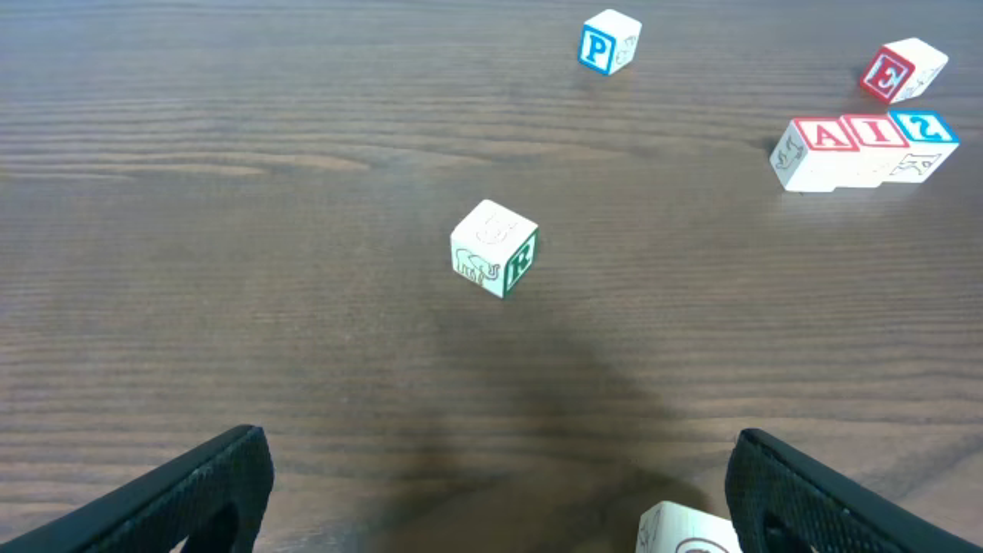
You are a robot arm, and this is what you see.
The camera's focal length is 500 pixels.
To center the stray block located at (906, 66) on the gripper's axis, what sideways and vertical motion is required? Measure in inches. Jog 10.8 inches to the right and 2.1 inches up.
Estimate the camera's range to the stray block located at (906, 66). Measure in inches. 13.0 inches from the camera.
